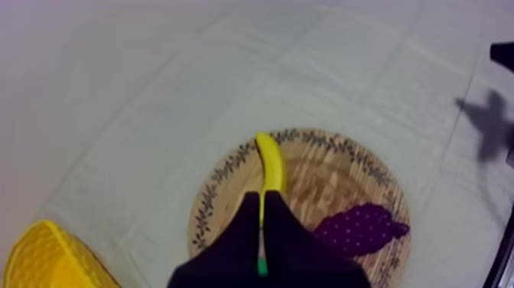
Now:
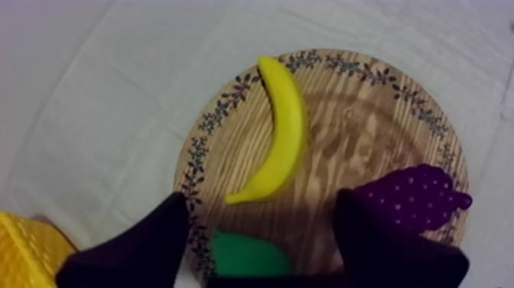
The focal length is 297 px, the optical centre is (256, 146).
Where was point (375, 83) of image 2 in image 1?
[336, 151]
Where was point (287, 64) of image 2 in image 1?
[275, 138]
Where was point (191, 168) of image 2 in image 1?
[204, 205]
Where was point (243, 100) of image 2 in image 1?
[244, 161]
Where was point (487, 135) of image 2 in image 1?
[426, 184]
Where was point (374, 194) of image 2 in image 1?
[331, 223]
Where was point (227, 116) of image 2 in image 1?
[232, 171]
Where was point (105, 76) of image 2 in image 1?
[141, 136]
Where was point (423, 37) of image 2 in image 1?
[376, 116]
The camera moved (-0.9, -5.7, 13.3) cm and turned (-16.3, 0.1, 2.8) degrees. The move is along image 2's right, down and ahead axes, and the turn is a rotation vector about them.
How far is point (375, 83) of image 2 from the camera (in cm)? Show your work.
Match in image 1: (336, 151)
Lens distortion: too large to triangulate
Estimated depth: about 30.5 cm
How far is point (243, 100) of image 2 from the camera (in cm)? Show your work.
Match in image 1: (244, 161)
Lens distortion: small
With the camera's turn undone = (244, 161) rotated by (16.3, -0.1, -2.8) degrees = (242, 76)
Shift in y = 76 - 100 = -24 px
Pixels from centre = 76 - 146 = -70 px
Depth = (focal length * move down - pixels from centre * move ahead) / shift = (297 * (-5.7) - (-70) * 13.3) / (-24) = (-1692.9 - (-931)) / (-24) = -761.9 / (-24) = 31.7 cm
